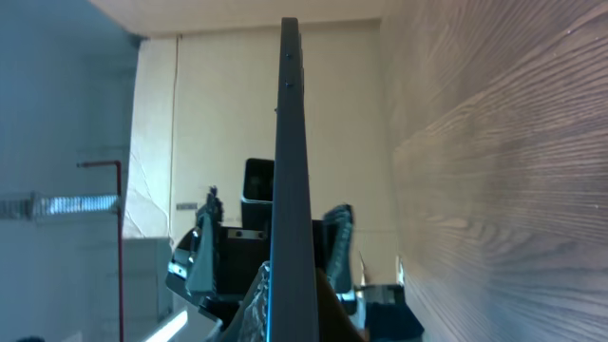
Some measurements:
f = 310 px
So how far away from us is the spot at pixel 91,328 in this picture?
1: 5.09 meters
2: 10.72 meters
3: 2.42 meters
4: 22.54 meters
3
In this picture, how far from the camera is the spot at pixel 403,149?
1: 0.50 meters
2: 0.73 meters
2
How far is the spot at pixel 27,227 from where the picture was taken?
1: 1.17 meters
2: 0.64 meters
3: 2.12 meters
3
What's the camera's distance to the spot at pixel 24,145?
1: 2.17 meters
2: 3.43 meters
1
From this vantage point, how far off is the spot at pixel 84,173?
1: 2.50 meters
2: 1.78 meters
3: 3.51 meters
1
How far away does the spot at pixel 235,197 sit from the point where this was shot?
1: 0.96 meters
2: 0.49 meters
1
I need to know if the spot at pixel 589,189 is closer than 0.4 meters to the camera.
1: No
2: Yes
2
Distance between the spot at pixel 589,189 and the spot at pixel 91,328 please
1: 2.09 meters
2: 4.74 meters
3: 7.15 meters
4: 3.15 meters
4
